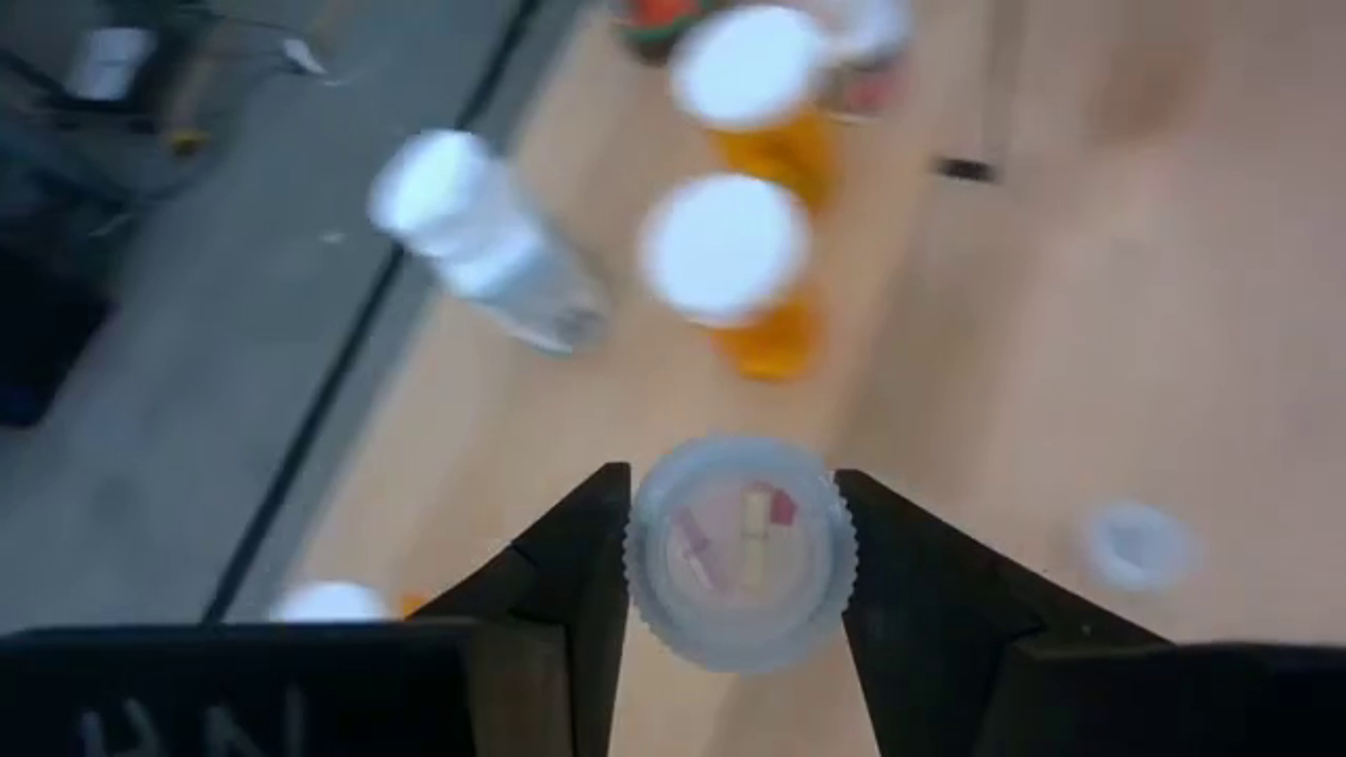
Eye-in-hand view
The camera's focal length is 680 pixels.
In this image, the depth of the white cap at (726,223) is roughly 19.8 centimetres.
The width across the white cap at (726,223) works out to 4.8 centimetres.
